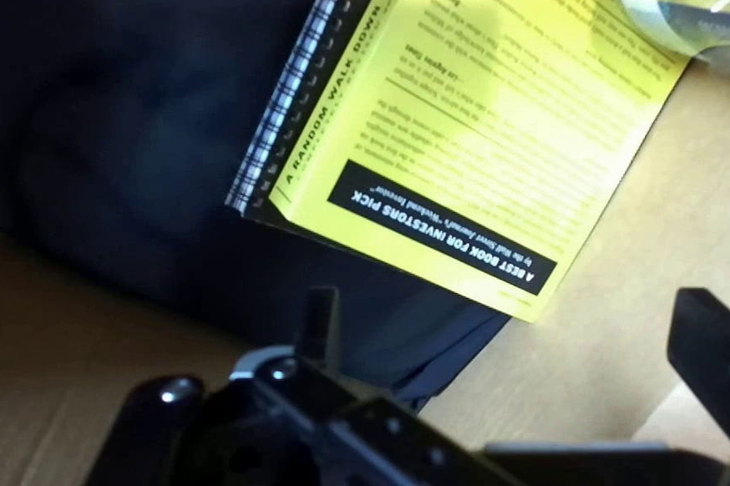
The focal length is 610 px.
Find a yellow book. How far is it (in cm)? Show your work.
Location: (465, 144)
Opposite edges: (305, 27), (625, 170)
Size in pixels = √((625 − 305)² + (170 − 27)²) = 350 px
True size ≈ 16.7 cm
Depth = focal length × true size / size in pixels = 610 × 16.7 / 350 = 29.1 cm
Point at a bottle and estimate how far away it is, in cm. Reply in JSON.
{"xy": [724, 43], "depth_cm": 23.1}
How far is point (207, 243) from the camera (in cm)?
30.7
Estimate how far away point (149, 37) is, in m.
0.260
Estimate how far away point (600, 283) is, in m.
0.298
